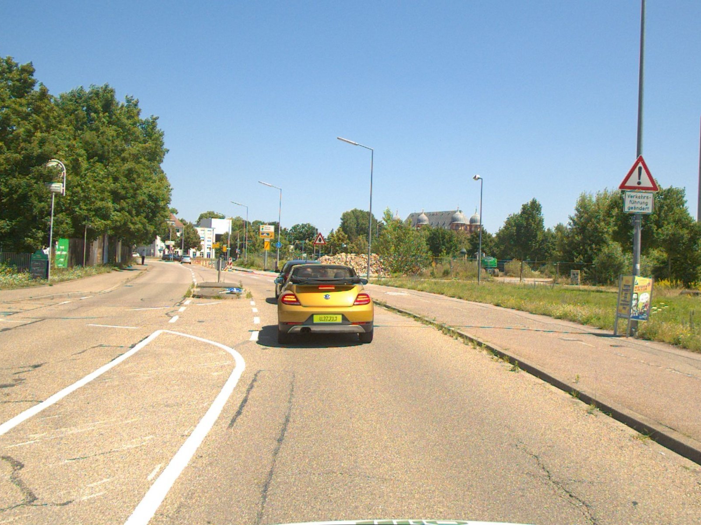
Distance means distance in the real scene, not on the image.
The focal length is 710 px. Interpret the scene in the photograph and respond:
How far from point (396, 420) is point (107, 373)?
15.1 ft

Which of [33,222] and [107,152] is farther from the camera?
[107,152]

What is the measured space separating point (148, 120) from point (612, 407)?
55071 millimetres

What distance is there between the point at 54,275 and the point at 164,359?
988 inches

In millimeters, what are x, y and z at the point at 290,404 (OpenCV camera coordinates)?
(-663, 1488, 7825)

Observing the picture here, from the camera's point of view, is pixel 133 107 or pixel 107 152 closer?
pixel 107 152

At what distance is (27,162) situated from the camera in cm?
3163

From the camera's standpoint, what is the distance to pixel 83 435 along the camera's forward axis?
6290 mm

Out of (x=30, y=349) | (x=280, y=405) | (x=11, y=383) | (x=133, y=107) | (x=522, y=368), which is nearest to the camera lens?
(x=280, y=405)

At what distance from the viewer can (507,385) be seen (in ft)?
29.1

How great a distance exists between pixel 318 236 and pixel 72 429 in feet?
123

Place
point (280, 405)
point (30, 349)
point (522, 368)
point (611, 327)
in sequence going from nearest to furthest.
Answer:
point (280, 405)
point (522, 368)
point (30, 349)
point (611, 327)

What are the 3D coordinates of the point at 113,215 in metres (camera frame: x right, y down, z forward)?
(-13.90, -2.60, 42.04)

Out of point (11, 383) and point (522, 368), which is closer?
point (11, 383)

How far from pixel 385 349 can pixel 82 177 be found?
112 ft

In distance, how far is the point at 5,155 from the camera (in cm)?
3149

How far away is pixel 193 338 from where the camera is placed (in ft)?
45.6

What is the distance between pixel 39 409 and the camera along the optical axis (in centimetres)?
730

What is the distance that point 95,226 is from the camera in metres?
40.5

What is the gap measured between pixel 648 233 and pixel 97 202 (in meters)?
32.1

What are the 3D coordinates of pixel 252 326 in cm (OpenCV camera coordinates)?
(-226, 141, 1646)

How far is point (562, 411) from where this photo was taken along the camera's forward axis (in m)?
7.37

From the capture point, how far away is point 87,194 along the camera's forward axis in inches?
1575
